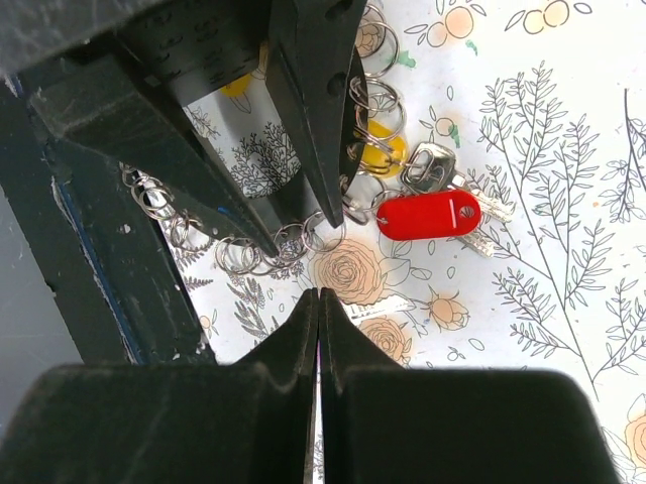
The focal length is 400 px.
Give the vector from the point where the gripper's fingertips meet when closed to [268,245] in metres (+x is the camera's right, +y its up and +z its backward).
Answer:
(-0.023, 0.020, -0.030)

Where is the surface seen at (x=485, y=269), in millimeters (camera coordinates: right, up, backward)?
(77, -11, -189)

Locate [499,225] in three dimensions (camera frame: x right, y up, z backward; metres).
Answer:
(0.081, 0.010, -0.182)

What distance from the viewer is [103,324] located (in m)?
0.29

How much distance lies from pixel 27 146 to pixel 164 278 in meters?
0.14

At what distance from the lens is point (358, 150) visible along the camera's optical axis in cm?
19.2

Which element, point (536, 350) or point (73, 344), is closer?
point (536, 350)

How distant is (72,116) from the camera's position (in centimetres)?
8.5

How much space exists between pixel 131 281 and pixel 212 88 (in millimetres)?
164

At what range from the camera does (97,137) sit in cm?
9.4

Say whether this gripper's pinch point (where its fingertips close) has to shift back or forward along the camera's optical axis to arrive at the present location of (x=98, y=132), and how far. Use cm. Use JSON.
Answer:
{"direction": "back", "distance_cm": 5.7}

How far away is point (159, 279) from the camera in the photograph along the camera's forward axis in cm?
26.4

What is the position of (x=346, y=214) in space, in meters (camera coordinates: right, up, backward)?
(0.012, 0.017, -0.206)

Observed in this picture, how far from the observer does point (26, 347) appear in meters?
0.33

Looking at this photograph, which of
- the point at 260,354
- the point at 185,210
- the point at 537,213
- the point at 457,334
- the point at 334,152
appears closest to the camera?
the point at 260,354

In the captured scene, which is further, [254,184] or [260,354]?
[254,184]

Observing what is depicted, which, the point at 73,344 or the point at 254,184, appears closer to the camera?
the point at 254,184

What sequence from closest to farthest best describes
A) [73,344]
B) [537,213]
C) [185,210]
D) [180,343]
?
[537,213]
[185,210]
[180,343]
[73,344]

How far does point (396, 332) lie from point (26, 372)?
329 mm

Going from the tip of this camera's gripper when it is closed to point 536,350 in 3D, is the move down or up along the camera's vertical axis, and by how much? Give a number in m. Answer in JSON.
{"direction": "down", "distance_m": 0.031}

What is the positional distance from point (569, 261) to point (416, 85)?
105mm

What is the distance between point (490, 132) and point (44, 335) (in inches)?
13.94

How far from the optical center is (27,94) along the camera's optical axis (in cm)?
26.1

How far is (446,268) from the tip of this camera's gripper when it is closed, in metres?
0.08

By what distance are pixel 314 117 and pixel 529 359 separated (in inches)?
6.09

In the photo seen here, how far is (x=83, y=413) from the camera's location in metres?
0.03

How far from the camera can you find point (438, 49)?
0.17m
